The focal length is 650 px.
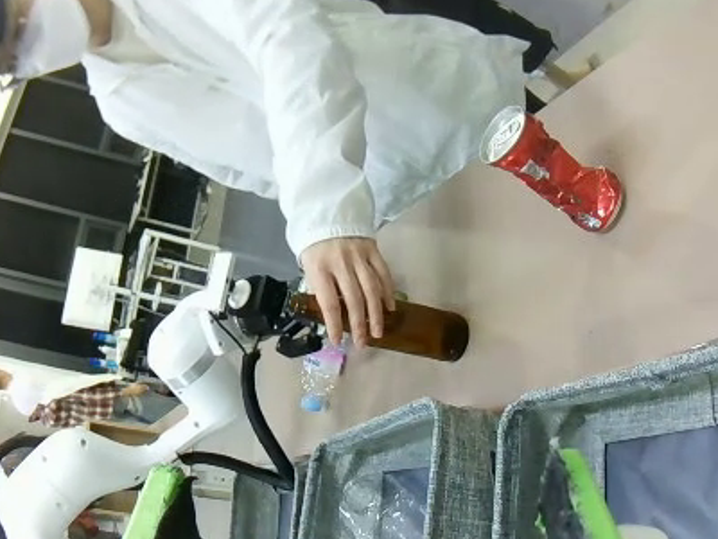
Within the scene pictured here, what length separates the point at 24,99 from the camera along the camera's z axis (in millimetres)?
6711

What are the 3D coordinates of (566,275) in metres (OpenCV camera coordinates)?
(0.186, 0.005, 0.565)

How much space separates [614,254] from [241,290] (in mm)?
498

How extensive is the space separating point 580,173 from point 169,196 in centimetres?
671.6

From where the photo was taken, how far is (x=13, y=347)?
241.96 inches

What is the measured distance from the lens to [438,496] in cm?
49.3

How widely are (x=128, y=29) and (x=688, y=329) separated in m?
0.768

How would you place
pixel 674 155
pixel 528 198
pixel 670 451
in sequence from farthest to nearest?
1. pixel 528 198
2. pixel 674 155
3. pixel 670 451

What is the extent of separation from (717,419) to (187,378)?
26.77 inches

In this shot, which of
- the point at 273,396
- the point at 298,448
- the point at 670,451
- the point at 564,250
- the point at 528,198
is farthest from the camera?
the point at 273,396

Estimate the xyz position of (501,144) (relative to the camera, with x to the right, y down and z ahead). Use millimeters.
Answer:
(110, -97, 491)

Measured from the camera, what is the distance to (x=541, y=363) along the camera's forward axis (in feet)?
1.864

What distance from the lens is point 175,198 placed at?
22.336 feet

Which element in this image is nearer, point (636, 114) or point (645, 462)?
point (645, 462)

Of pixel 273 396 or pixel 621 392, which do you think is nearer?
pixel 621 392

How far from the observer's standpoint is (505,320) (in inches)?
24.82

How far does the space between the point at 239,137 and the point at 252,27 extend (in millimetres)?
227

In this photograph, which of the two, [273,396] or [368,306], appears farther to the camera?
[273,396]

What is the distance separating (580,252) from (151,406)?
5.096 meters

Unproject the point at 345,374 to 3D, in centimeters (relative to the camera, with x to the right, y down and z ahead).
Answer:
(-1.9, 15.1, 93.0)

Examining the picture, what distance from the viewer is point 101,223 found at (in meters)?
6.741

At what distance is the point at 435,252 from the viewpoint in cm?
78.3

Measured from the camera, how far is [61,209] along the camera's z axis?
21.774 feet
